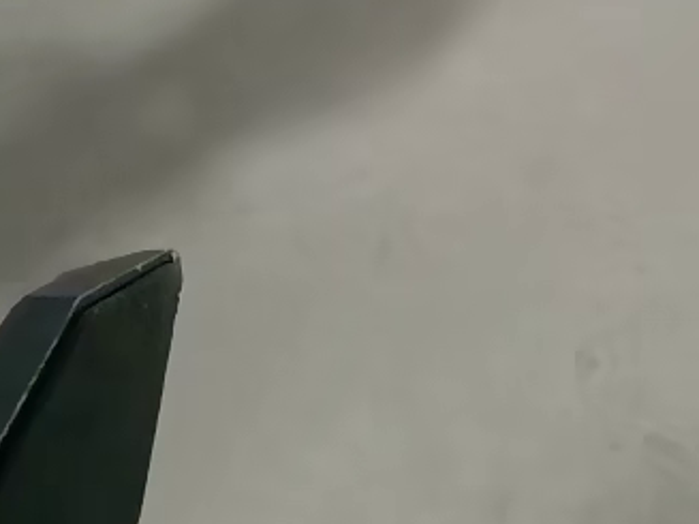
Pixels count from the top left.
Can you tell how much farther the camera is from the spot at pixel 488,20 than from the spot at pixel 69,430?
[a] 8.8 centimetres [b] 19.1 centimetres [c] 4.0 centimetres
[b] 19.1 centimetres
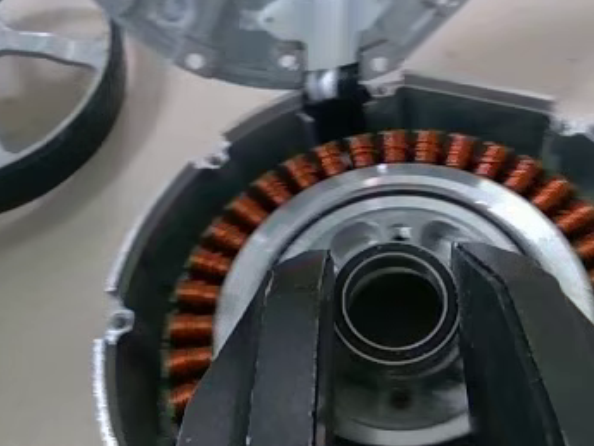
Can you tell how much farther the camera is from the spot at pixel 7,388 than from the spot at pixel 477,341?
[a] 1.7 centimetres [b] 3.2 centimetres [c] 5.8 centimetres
[c] 5.8 centimetres
